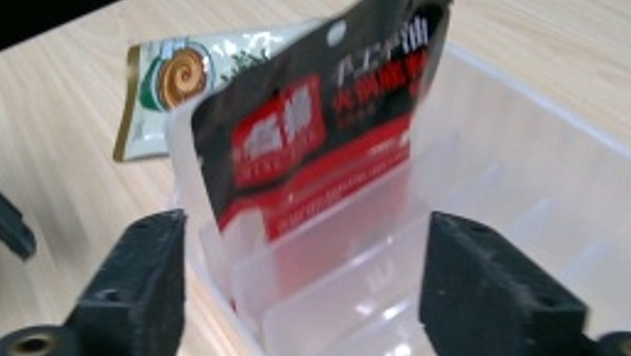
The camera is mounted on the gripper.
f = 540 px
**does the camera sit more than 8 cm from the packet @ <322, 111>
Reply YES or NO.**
YES

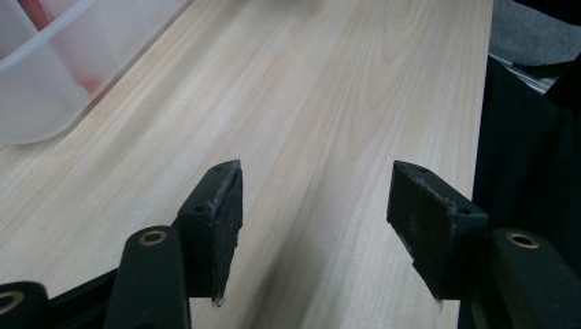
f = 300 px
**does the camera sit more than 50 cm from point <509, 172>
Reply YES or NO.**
NO

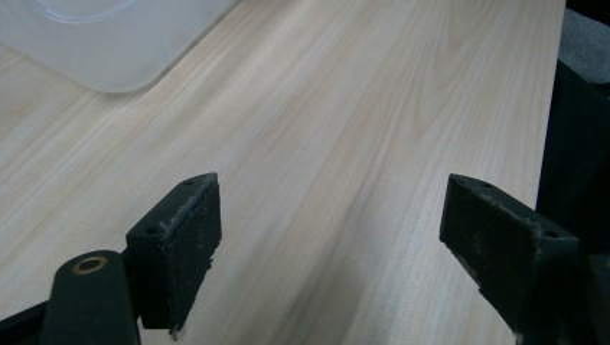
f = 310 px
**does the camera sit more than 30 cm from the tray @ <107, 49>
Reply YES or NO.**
NO

